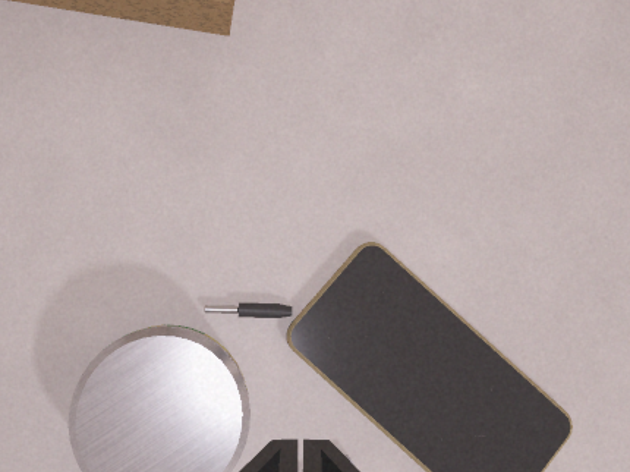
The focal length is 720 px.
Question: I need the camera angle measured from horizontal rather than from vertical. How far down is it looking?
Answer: 82°

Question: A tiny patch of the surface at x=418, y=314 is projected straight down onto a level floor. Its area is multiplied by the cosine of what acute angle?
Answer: 0°

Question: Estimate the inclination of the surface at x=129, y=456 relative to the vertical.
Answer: 90°

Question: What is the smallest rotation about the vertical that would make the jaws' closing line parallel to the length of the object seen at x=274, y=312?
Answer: 1°

